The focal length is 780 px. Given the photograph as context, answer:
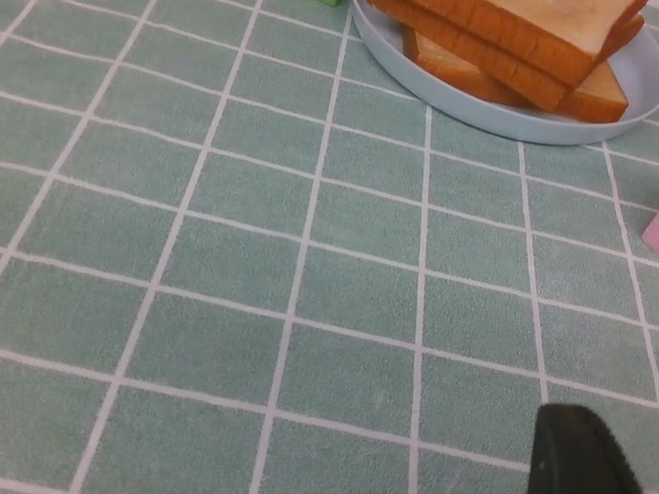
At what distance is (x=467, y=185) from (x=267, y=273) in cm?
11.1

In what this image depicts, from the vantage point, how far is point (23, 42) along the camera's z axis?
1.096 feet

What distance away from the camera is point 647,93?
0.418 m

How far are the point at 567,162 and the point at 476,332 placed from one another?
133mm

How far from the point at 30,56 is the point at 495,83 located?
210mm

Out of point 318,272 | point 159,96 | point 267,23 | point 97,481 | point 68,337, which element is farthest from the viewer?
point 267,23

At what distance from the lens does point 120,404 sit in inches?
8.94

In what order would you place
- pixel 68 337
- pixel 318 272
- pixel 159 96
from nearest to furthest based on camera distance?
1. pixel 68 337
2. pixel 318 272
3. pixel 159 96

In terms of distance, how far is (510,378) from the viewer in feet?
0.886

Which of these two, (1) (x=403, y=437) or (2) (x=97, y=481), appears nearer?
(2) (x=97, y=481)

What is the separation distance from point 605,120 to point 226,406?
260 millimetres

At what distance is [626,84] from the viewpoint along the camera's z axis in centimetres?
43.1

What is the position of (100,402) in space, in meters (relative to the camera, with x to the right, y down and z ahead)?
(-0.066, 0.045, 0.226)

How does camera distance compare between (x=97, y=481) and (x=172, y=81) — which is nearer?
(x=97, y=481)

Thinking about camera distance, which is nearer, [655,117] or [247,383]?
[247,383]

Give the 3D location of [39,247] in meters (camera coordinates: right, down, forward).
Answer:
(-0.095, 0.000, 0.260)

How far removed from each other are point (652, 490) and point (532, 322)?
0.236 feet

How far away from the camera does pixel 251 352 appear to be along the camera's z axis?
0.824ft

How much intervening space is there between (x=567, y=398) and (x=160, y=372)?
0.458 feet

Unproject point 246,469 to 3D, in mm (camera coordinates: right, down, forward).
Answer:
(-24, 64, 222)

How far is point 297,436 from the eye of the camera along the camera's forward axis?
0.765 ft

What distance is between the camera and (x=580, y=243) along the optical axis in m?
0.334

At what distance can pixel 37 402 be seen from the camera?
0.726 feet
